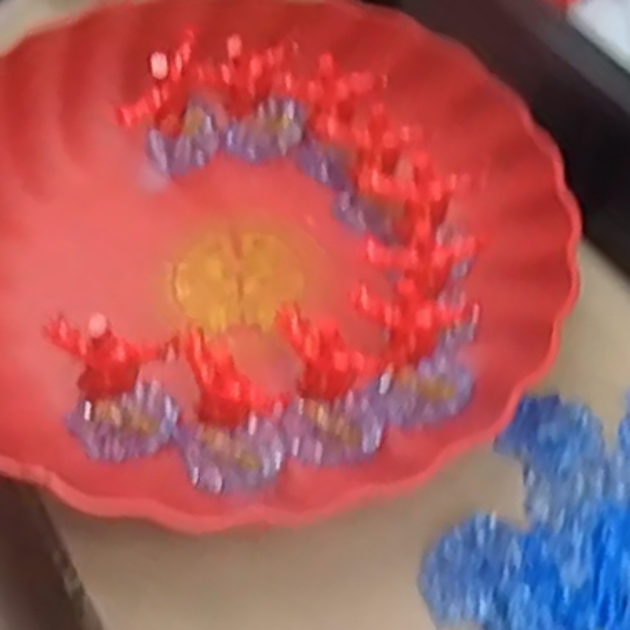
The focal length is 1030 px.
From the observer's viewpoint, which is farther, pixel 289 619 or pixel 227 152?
pixel 227 152

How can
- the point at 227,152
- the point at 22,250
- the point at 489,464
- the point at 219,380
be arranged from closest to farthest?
the point at 219,380
the point at 489,464
the point at 22,250
the point at 227,152

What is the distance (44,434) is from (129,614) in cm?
6.8

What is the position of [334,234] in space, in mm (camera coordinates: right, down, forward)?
(8, -33, 422)

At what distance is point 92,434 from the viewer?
0.365 meters

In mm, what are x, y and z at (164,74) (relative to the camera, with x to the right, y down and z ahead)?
(-60, -96, 409)

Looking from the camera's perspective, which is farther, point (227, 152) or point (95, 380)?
point (227, 152)

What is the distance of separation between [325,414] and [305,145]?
5.38 inches

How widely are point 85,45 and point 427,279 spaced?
7.10 inches

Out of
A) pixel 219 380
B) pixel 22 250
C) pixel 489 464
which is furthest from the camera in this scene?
pixel 22 250

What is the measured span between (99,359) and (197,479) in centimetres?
5.4

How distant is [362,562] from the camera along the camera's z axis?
13.83 inches

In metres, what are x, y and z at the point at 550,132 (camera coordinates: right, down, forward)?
(0.091, -0.071, 0.395)

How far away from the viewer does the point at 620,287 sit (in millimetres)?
419

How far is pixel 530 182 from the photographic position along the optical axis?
0.394 meters

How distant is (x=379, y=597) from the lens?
349mm

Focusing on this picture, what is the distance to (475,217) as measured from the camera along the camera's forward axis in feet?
1.348

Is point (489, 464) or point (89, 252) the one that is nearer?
point (489, 464)

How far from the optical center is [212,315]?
15.67 inches

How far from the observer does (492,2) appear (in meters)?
0.399

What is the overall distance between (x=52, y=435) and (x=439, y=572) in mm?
138

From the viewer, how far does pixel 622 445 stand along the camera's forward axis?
0.360 meters

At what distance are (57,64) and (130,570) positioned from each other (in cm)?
21.1
